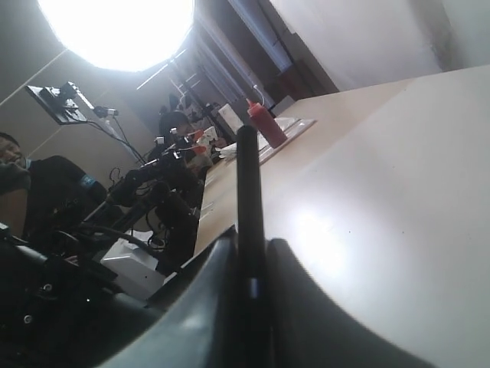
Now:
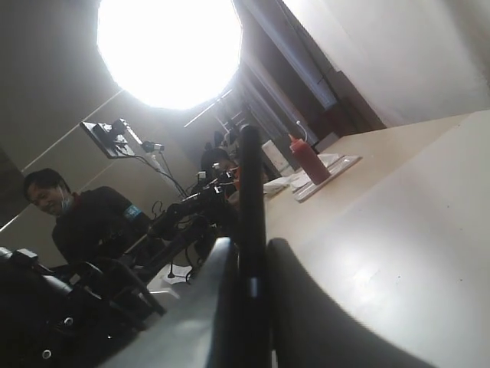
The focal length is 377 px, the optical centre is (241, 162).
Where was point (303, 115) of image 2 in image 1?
[259, 77]
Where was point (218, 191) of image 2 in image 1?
[178, 156]
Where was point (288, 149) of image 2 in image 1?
[245, 114]
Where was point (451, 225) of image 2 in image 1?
[396, 183]
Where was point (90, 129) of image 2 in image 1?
[37, 93]
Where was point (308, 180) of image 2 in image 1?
[265, 144]
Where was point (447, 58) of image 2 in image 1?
[397, 23]
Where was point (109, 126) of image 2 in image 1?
[57, 90]
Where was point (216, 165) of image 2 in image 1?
[173, 130]
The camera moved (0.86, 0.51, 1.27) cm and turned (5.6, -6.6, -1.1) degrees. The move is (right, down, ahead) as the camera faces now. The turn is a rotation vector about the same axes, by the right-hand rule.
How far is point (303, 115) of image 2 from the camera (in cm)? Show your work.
In image 1: (259, 77)
Lens distortion: small
With the camera's turn undone = (259, 77) rotated by (-5.6, 6.6, 1.1) degrees = (304, 115)
Shift in x = 304 − 303 = 1 px, too small to triangulate
Depth by eye ≈ 374.8 cm
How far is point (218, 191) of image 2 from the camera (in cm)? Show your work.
In image 1: (178, 156)
Lens distortion: small
With the camera's turn undone = (178, 156) rotated by (-5.6, 6.6, 1.1) degrees = (222, 192)
Shift in x = 222 − 218 = 4 px, too small to triangulate
Depth by eye ≈ 118.5 cm
